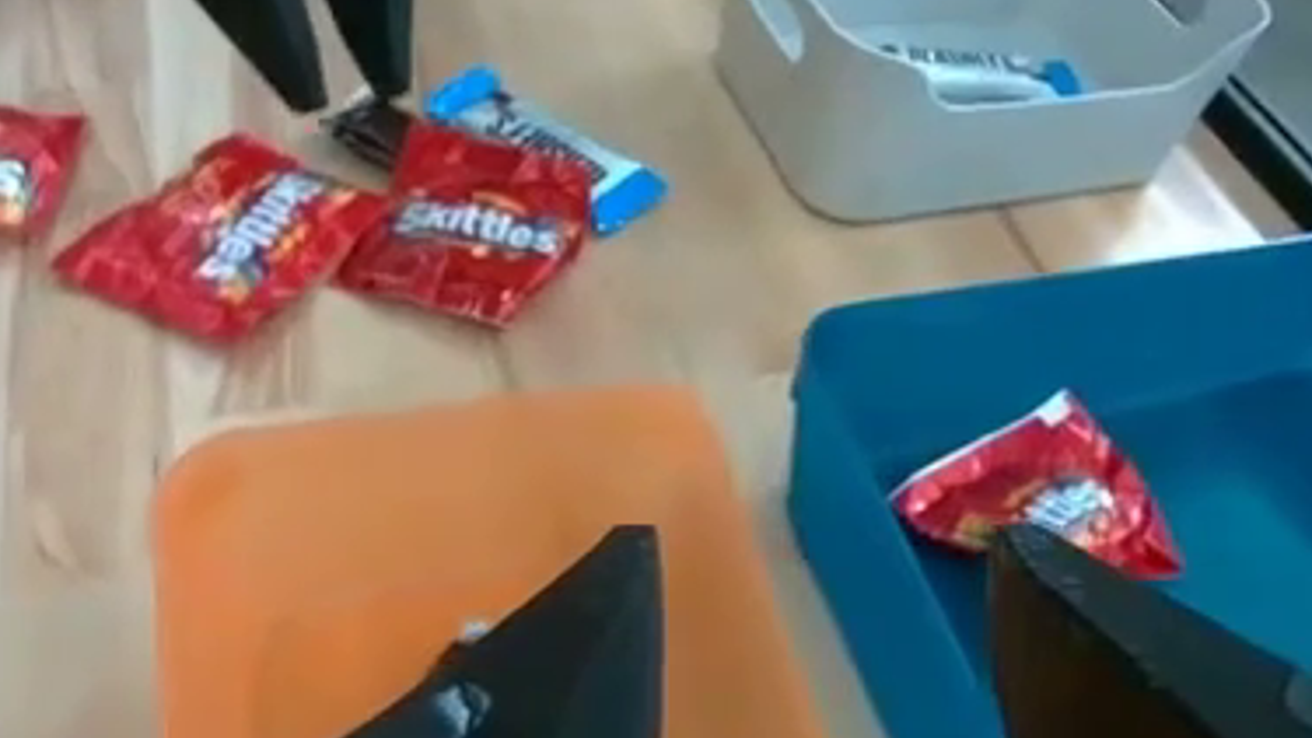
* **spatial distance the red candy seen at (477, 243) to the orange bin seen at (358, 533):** 5in
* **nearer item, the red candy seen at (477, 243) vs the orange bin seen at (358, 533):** The orange bin
